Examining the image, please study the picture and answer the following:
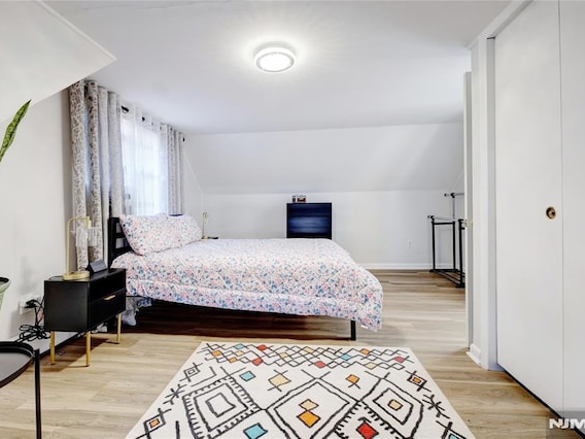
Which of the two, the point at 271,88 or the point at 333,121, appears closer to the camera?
the point at 271,88

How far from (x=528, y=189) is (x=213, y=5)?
217cm

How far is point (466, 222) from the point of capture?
2261mm

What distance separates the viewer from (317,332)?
255 cm

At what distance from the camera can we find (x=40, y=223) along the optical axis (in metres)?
2.11

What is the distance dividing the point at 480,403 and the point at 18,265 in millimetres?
3183

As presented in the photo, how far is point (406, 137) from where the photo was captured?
4467 millimetres

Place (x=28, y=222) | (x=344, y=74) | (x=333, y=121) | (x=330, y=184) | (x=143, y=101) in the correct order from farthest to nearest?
(x=330, y=184), (x=333, y=121), (x=143, y=101), (x=344, y=74), (x=28, y=222)

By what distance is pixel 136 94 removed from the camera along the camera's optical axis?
2.85 meters

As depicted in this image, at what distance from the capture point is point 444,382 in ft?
5.89

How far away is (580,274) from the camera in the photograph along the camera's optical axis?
1354mm

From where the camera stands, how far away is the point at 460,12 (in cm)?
181

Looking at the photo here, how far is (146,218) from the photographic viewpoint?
2.78m

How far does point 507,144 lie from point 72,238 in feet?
11.5

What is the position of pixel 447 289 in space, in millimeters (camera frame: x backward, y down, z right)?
(-3898, 965, 2139)

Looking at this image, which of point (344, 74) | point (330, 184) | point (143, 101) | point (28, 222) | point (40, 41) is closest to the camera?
point (40, 41)

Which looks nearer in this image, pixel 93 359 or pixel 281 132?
pixel 93 359

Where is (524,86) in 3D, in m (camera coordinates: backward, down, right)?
(-1.69, -0.79, 1.37)

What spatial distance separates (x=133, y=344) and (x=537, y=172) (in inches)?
121

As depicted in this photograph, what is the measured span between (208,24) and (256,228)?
3.92 meters

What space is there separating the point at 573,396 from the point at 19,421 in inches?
112

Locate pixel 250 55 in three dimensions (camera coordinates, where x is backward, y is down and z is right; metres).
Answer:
(-2.18, -1.31, -0.34)

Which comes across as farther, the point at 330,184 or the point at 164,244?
the point at 330,184
